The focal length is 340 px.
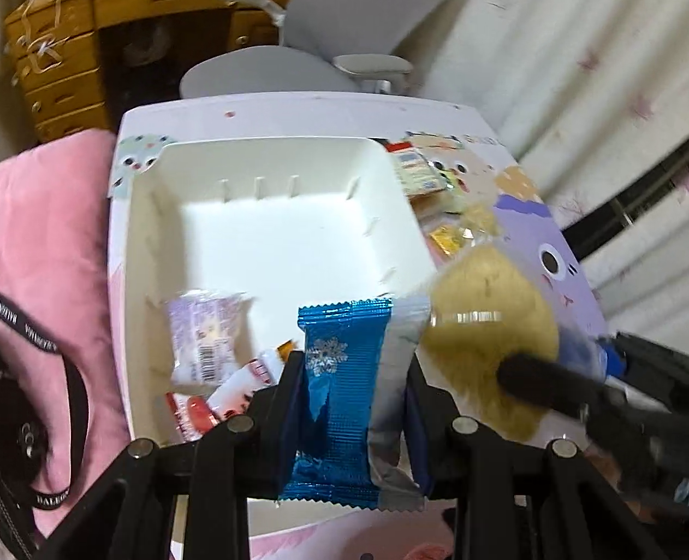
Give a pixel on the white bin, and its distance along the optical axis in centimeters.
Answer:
(266, 180), 34.3 centimeters

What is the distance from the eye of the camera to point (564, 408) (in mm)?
98

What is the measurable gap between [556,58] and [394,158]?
16.35 inches

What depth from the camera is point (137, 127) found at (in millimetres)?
371

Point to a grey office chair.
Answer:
(349, 16)

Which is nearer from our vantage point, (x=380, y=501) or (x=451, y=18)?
(x=380, y=501)

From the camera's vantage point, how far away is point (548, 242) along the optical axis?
49.0 cm

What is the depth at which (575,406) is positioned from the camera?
0.309 ft

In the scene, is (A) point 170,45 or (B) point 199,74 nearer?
(B) point 199,74

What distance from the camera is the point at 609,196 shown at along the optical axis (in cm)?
41.7

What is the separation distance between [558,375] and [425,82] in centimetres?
81.2

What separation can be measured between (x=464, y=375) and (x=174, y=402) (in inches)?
8.02

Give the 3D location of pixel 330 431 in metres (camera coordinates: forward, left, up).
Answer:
(0.099, 0.004, -0.048)

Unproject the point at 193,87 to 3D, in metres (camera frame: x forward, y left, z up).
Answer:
(0.720, 0.400, 0.506)

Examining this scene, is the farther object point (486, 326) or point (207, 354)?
point (207, 354)

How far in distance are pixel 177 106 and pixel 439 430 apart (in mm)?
515

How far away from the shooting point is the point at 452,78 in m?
0.657

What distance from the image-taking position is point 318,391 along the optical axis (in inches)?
4.06

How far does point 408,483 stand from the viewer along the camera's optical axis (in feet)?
0.302

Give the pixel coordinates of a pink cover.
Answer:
(10, 245)
